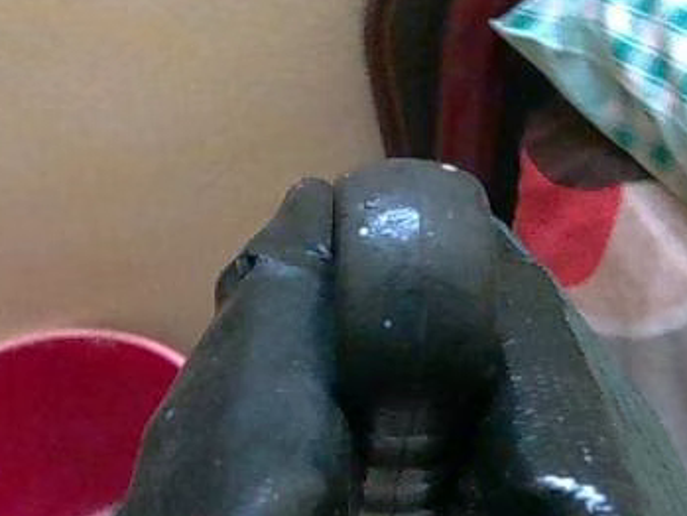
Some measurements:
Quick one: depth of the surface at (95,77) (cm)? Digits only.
61.3
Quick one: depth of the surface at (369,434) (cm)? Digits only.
6.7
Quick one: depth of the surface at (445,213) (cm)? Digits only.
7.0
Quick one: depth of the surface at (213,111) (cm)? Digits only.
65.4
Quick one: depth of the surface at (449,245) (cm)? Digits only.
6.7
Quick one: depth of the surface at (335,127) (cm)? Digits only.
69.1
